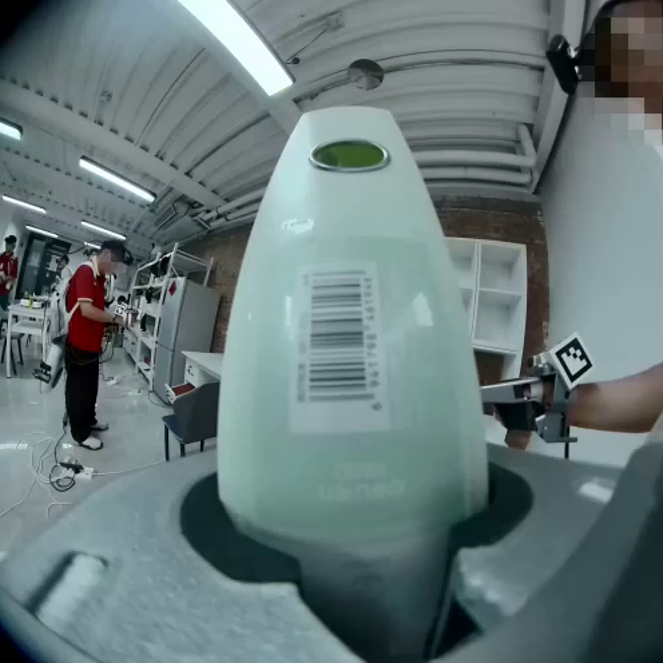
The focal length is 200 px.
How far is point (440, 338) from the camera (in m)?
0.079
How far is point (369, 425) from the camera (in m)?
0.067
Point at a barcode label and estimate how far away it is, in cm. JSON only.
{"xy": [338, 393], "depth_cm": 7.0}
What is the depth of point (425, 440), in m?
0.066
